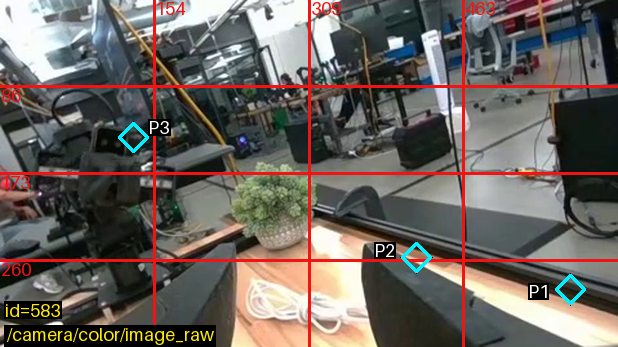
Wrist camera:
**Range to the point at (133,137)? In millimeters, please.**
599

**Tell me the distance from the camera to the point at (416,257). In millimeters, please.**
599

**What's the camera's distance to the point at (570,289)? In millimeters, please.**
445

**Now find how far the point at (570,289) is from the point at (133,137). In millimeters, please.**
574

